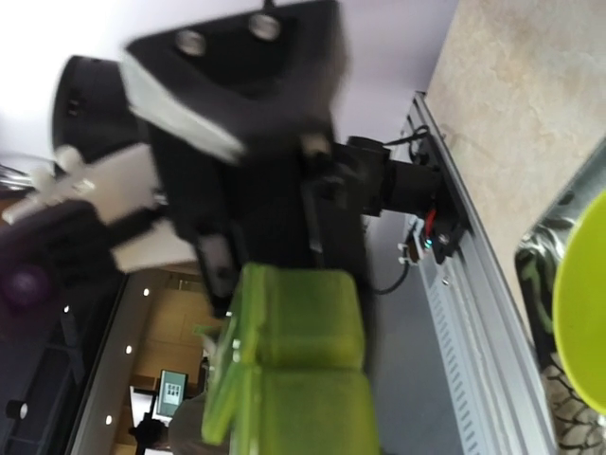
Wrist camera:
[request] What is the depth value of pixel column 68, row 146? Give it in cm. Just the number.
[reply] 21.3
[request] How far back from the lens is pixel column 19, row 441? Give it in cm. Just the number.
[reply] 380.8
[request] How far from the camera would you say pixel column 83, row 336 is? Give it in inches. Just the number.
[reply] 201.9
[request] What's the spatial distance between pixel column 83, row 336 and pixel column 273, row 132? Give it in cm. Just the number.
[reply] 573.6
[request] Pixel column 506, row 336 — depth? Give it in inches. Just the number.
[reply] 15.3
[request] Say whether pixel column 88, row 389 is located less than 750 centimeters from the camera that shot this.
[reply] Yes
